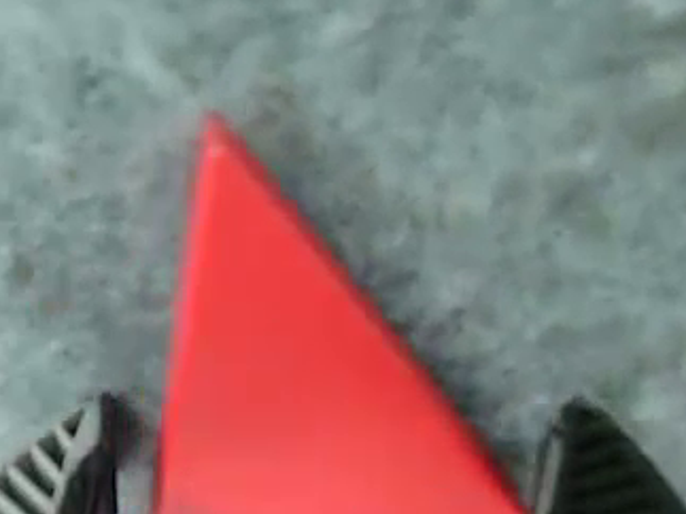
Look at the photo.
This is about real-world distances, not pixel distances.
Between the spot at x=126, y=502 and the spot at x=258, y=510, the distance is 0.7in.
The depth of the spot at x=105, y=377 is 4.5in.
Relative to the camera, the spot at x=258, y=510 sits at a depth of 4.6in.
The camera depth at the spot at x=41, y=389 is 4.5in.
